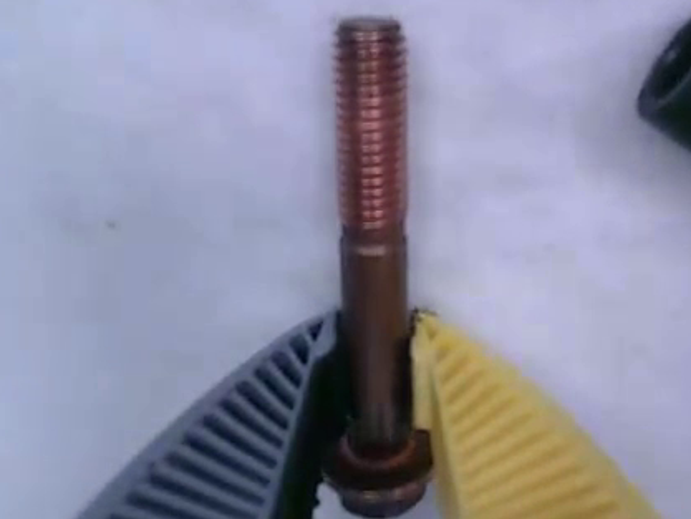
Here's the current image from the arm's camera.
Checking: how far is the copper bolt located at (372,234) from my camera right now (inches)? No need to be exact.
4 in
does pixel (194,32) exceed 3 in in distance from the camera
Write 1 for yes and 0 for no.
1
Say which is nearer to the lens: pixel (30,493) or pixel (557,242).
pixel (557,242)
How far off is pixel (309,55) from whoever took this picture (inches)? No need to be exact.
4 in
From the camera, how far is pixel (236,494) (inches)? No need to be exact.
4 in
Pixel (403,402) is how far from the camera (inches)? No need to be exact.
5 in
